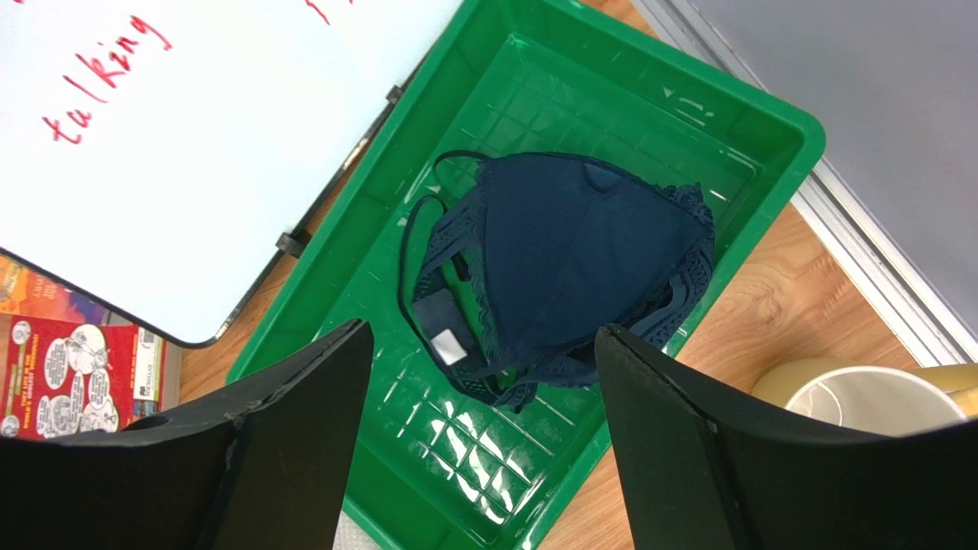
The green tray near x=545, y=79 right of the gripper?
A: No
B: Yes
B
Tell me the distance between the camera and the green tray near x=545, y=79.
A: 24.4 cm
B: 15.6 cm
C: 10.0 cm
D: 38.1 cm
D
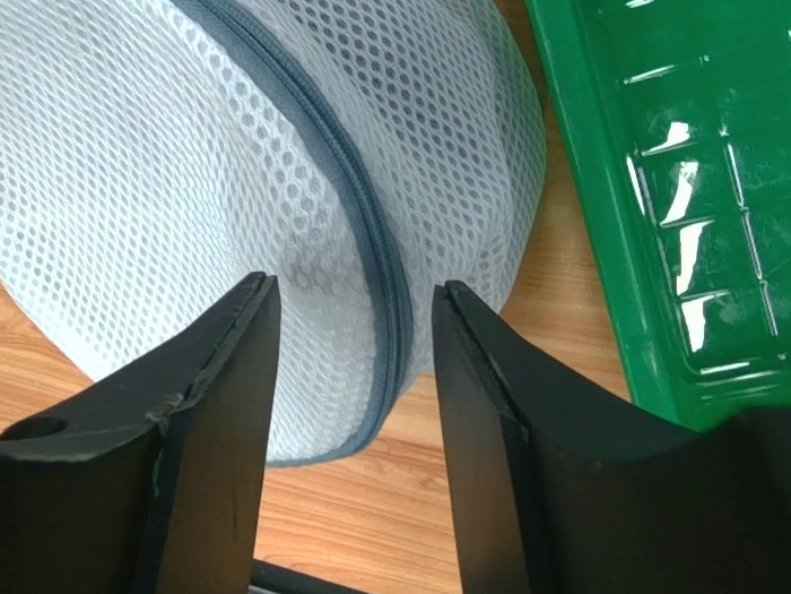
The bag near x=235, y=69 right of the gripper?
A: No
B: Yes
A
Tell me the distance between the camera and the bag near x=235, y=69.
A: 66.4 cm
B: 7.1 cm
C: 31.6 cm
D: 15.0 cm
D
